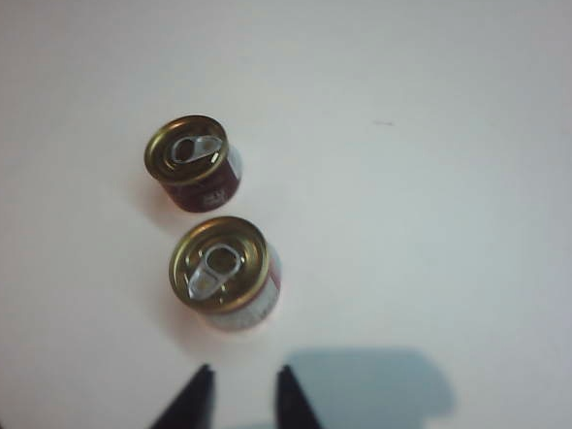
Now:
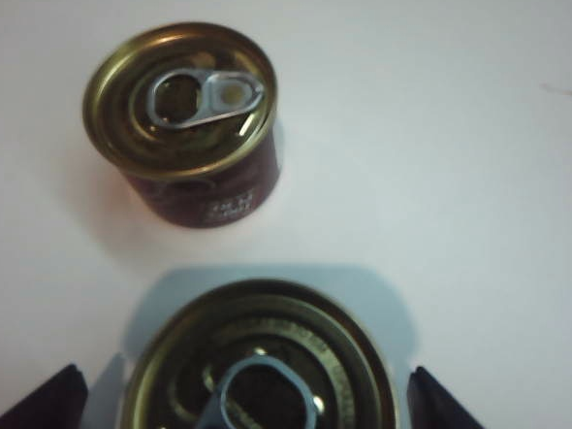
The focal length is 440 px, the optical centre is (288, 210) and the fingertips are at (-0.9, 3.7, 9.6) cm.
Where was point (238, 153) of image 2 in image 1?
[212, 169]
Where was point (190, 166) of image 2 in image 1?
[191, 177]
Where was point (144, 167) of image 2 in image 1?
[171, 180]
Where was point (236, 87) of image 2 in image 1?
[209, 142]
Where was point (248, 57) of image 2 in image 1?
[215, 128]
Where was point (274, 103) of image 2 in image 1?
[227, 146]
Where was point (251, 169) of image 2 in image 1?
[220, 177]
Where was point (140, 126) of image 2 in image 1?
[168, 164]
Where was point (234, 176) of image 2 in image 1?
[211, 181]
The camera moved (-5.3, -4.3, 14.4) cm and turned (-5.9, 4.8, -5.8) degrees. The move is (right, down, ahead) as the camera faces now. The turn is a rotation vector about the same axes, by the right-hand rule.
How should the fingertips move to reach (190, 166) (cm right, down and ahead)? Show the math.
Same point in image 1: (191, 177)
Lens distortion: small
Without the rotation = (191, 177) rotated by (5.9, -4.8, 5.8) degrees = (156, 118)
Shift in y = 118 - 166 = -48 px
Pixels from centre = 118 - 210 = -92 px
Depth = (focal length · move down - pixels from centre · move ahead) / shift = (440 · (-4.3) - (-92) · 14.4) / (-48) = (-1892 - (-1324.8)) / (-48) = -567.2 / (-48) = 11.8 cm
Right of the camera = (x - centre x) · depth / focal length = (190 - 288) · 11.8 / 440 = -2.6 cm
Down from the camera = (y - centre y) · depth / focal length = (166 - 210) · 11.8 / 440 = -1.2 cm
Offset = (right, down, depth) - fingertips = (-2.6, -1.2, 11.8) - (-0.9, 3.7, 9.6) = (-1.7, -4.9, 2.2) cm
Would the fingertips close on that exact spot? no
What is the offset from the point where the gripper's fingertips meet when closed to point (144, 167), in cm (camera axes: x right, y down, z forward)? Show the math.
Same point in image 1: (171, 180)
Lens distortion: small
Without the rotation = (171, 180) rotated by (5.9, -4.8, 5.8) degrees = (135, 118)
Shift in y = 118 - 167 = -49 px
Pixels from centre = 118 - 210 = -92 px
Depth = (focal length · move down - pixels from centre · move ahead) / shift = (440 · (-4.3) - (-92) · 14.4) / (-49) = (-1892 - (-1324.8)) / (-49) = -567.2 / (-49) = 11.6 cm
Right of the camera = (x - centre x) · depth / focal length = (144 - 288) · 11.6 / 440 = -3.8 cm
Down from the camera = (y - centre y) · depth / focal length = (167 - 210) · 11.6 / 440 = -1.1 cm
Offset = (right, down, depth) - fingertips = (-3.8, -1.1, 11.6) - (-0.9, 3.7, 9.6) = (-2.9, -4.8, 2.0) cm
Would the fingertips close on that exact spot? no
